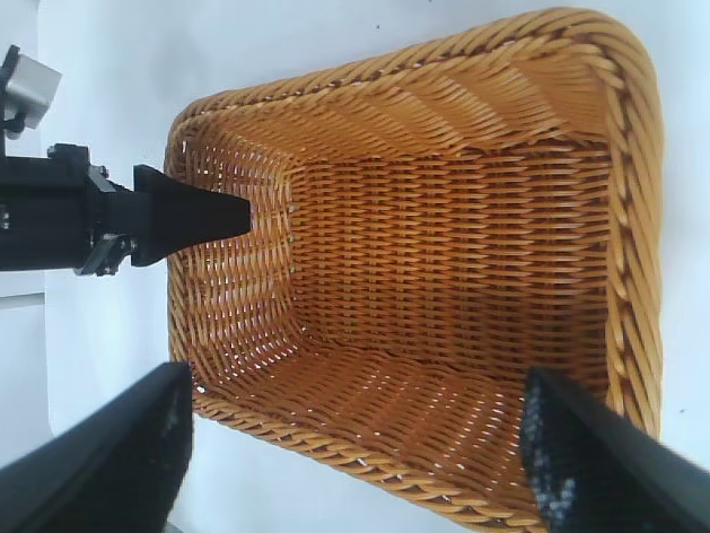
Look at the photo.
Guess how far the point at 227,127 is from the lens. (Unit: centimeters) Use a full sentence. The point at 227,127 sits 34.4cm from the camera.
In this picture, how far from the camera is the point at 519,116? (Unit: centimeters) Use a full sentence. Along the camera's viewing axis, the point at 519,116 is 26.3cm out.
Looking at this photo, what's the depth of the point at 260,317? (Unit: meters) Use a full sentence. The point at 260,317 is at a depth of 0.402m.
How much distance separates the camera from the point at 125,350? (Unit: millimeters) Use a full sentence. In this image, the depth of the point at 125,350 is roughly 567mm.
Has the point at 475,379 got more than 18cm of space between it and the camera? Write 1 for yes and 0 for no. 1
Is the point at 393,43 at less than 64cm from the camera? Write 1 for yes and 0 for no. 1
